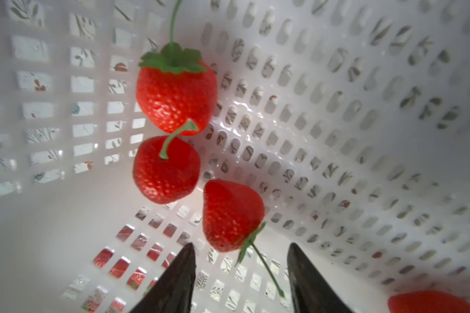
Are you pointing at the white perforated plastic basket near (x=356, y=125) closely enough that the miss is under 5 cm?
a) No
b) Yes
Answer:
a
If I'm looking through this camera, how far away is the strawberry near (x=423, y=301)?
a) 6.4 cm
b) 3.5 cm
c) 11.7 cm
d) 1.9 cm
Answer:
c
Along the tool's pointing axis, how far past the tip is the white perforated plastic basket near (x=356, y=125)?
a) 3.0 cm
b) 1.5 cm
Answer:
a
Determine the left-right offset of the strawberry near (x=423, y=301) from the fingertips.
a) 12.0 cm right
b) 12.0 cm left
Answer:
a
